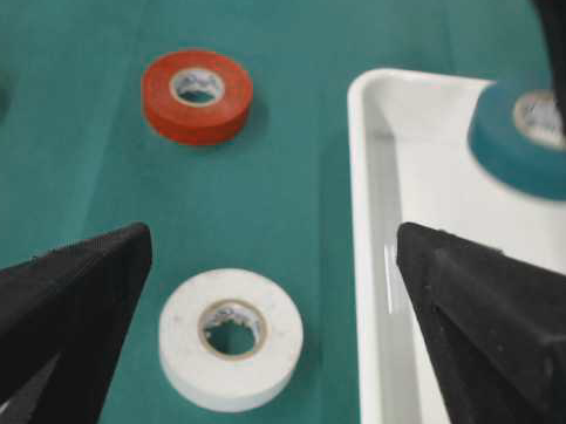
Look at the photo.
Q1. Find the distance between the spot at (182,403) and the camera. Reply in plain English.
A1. From the viewpoint of this photo, the spot at (182,403) is 39.3 centimetres away.

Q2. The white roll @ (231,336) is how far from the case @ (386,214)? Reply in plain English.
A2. Going straight from the case @ (386,214) to the white roll @ (231,336) covers 13.3 centimetres.

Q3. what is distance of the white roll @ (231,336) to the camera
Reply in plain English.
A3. The depth of the white roll @ (231,336) is 42.0 centimetres.

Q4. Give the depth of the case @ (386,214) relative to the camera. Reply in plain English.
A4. The camera sees the case @ (386,214) at a depth of 48.5 centimetres.

